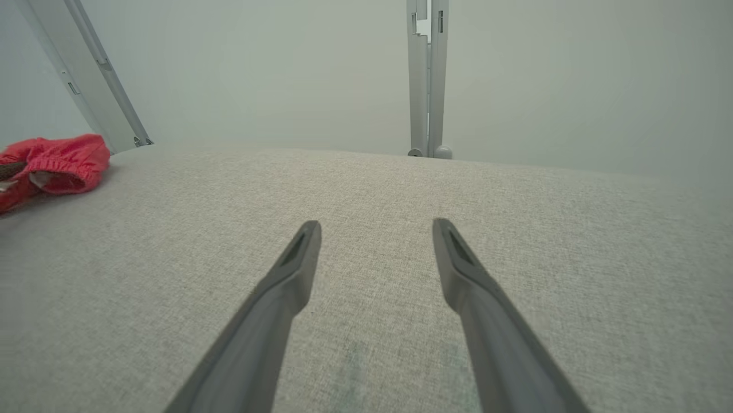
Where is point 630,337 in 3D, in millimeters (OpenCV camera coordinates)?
(127, 63, 130)

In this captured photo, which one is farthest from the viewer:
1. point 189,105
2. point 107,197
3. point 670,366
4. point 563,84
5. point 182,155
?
point 189,105

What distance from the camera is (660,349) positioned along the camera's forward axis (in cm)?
12.4

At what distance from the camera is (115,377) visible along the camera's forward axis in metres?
0.142

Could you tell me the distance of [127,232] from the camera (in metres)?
0.252

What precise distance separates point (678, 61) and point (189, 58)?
104.4cm

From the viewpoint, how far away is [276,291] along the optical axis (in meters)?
0.076

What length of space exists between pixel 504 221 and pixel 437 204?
5.2cm

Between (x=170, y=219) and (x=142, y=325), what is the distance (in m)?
0.121

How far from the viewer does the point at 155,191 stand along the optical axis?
31.4cm

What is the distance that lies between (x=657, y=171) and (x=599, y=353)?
59.6cm

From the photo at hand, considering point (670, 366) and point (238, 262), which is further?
point (238, 262)

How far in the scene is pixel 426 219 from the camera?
21.9 cm

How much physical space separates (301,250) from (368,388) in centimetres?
7.9

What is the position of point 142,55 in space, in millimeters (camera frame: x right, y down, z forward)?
(-660, -441, 805)

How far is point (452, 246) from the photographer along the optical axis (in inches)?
3.61

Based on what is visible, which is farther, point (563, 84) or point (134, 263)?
point (563, 84)

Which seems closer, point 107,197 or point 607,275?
point 607,275

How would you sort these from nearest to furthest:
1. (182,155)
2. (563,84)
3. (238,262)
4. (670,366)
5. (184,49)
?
(670,366) → (238,262) → (182,155) → (563,84) → (184,49)

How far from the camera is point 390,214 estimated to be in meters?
0.229

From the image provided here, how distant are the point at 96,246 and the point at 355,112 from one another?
0.543 meters

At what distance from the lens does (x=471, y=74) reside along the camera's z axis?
54.6cm

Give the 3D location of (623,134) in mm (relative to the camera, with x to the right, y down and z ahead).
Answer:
(470, -130, 499)
